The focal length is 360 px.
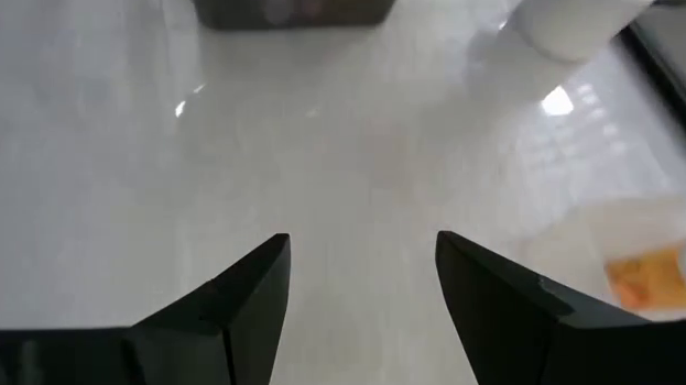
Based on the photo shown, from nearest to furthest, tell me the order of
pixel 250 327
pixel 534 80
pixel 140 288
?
pixel 250 327, pixel 140 288, pixel 534 80

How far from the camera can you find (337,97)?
0.297 meters

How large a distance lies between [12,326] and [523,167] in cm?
36.5

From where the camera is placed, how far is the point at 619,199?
30.0 cm

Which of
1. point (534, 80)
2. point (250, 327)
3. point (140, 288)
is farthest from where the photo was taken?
point (534, 80)

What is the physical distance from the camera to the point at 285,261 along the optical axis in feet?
0.310

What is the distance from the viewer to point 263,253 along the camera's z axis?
89 mm

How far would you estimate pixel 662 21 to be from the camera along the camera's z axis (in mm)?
383

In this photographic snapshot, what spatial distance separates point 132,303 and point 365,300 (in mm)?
144

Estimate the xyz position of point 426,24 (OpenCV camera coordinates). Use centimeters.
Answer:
(8.1, -16.2, 34.5)

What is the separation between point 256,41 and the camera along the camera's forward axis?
1.004 ft

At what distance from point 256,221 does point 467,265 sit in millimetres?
184

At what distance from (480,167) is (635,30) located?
253 millimetres

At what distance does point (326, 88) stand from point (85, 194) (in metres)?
0.192

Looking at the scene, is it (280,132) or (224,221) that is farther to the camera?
(280,132)

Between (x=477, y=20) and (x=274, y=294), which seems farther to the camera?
(x=477, y=20)

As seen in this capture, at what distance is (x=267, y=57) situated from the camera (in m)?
0.302

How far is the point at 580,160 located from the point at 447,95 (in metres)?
0.128

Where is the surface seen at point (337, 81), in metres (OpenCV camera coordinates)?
(-0.005, -0.093, 0.303)

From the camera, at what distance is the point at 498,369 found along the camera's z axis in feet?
0.249

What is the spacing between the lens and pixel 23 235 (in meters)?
0.222

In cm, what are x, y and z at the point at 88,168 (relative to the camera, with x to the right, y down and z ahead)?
(-17.5, -1.6, 24.4)

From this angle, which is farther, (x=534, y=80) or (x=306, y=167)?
(x=534, y=80)
